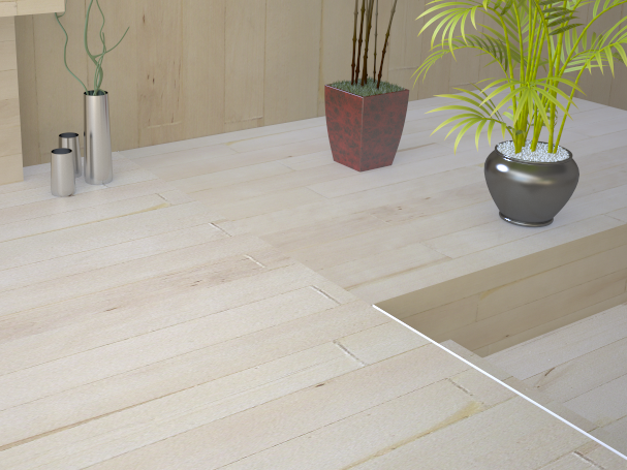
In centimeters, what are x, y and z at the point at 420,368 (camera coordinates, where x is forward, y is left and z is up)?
(193, -22, -27)

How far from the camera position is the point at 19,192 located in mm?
2746

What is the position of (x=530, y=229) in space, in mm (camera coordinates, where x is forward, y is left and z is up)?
(2652, -607, 19)

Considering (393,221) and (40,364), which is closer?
(40,364)

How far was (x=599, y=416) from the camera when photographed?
229 cm

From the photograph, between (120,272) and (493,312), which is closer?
(120,272)

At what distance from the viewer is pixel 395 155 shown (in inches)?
123

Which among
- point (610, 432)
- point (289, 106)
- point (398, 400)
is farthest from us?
point (289, 106)

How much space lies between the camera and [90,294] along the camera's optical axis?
215 cm

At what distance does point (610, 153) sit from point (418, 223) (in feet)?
3.49

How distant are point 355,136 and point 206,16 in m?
0.72

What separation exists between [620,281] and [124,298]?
4.90 ft

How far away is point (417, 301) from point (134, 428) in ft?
2.79

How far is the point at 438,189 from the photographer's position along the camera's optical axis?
2929 mm

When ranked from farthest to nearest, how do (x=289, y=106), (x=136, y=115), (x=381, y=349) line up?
(x=289, y=106) → (x=136, y=115) → (x=381, y=349)

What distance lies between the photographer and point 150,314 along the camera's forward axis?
2077 millimetres

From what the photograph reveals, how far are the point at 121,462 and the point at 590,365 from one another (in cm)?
139

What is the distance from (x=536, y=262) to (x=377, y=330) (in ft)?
2.15

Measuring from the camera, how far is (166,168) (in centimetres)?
301

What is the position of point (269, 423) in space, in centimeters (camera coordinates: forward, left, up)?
(172, 8, -34)

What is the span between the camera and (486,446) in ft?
5.58

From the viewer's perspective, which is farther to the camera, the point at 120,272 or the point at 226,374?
the point at 120,272

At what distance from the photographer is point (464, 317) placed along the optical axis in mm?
2410
